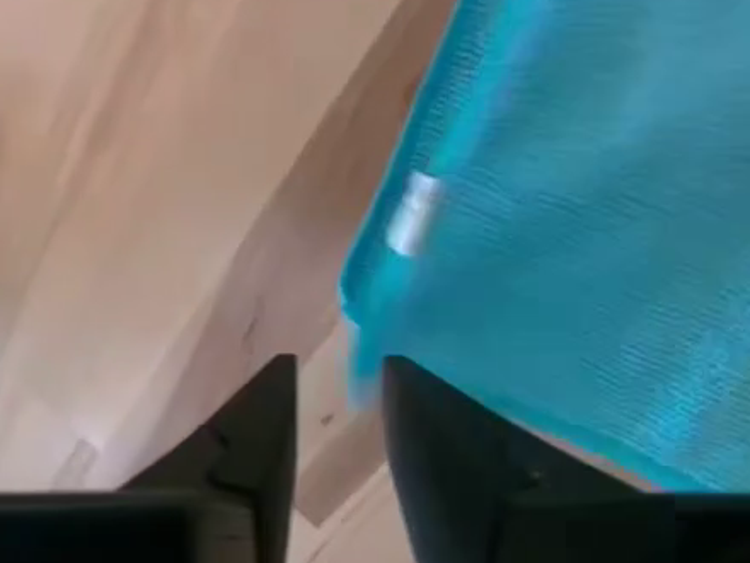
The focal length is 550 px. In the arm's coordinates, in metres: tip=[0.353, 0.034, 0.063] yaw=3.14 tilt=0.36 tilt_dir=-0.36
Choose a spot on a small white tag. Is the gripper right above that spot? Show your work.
Small white tag: pixel (415, 214)
Where the gripper would land: (407, 295)
Gap right in the image ≈ 0.002 m
Gap up in the image ≈ 0.027 m
Image right, in the arm's axes = (cos(yaw), sin(yaw)) = (cos(3.14), sin(3.14)) = (-1.000, 0.002)
Image up, in the arm's axes = (-sin(yaw), cos(yaw)) = (-0.002, -1.000)
Move = gap right · image right + gap up · image up = 0.002 · (-1.000, 0.002) + 0.027 · (-0.002, -1.000) = (-0.002, -0.027) m
Target = tip + move = (0.353, 0.034) + (-0.002, -0.027) = (0.351, 0.007) m
Distance to move = √((-0.002)² + (-0.027)²) = 0.027 m
Lined up (within 0.02 m)? 0.027 ≥ 0.02, so no
